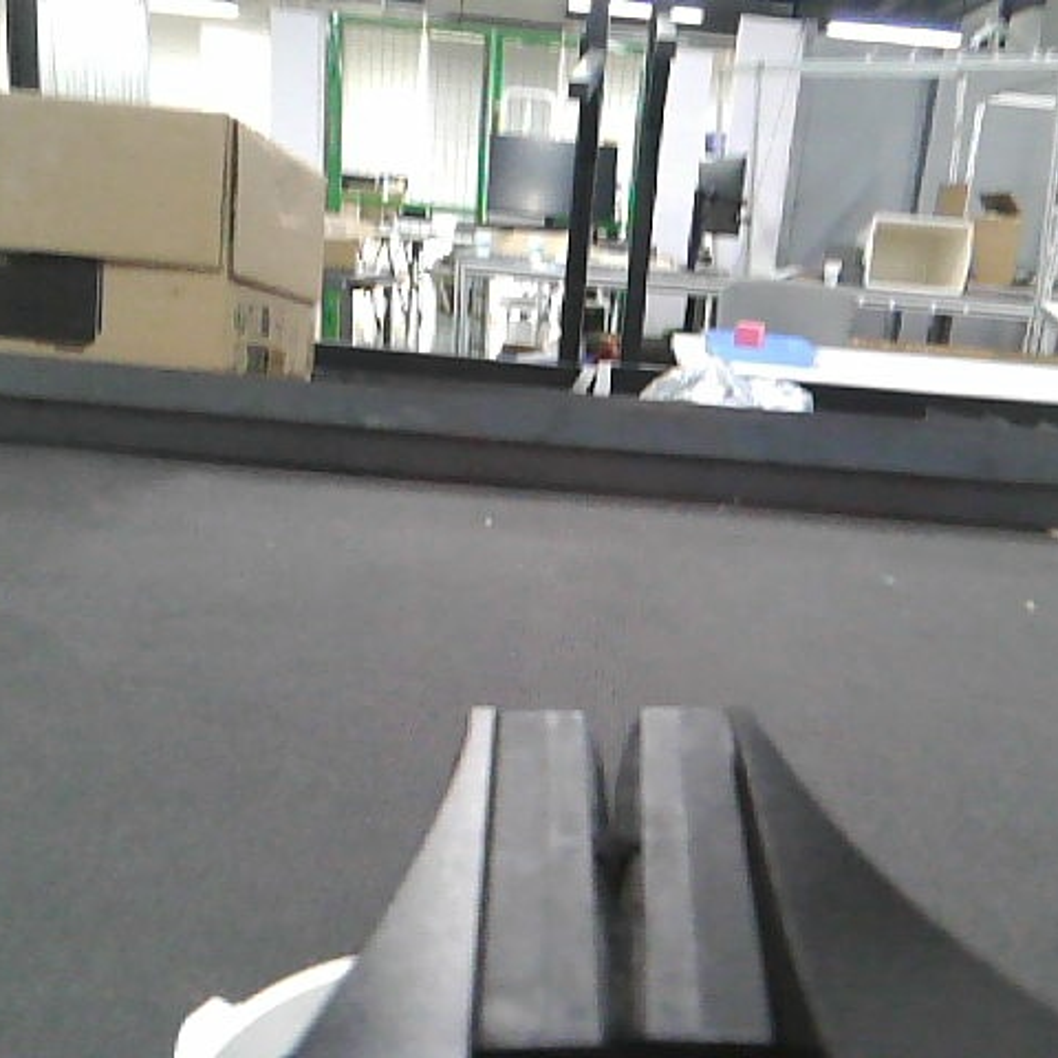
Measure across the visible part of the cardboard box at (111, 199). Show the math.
Real span ≈ 21.5 cm
Opposite edges: (96, 357), (121, 107)
Span in pixels = √((121 − 96)² + (357 − 107)²) = 251 px
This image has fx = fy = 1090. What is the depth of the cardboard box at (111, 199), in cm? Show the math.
Depth = focal length × real span / span in pixels = 1090 × 21.5 / 251 = 93.4 cm
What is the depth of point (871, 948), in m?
0.075
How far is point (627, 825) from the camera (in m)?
0.093
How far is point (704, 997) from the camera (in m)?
0.076
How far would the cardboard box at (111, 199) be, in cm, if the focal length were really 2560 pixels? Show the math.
Depth = focal length × real span / span in pixels = 2560 × 21.5 / 251 = 219.3 cm
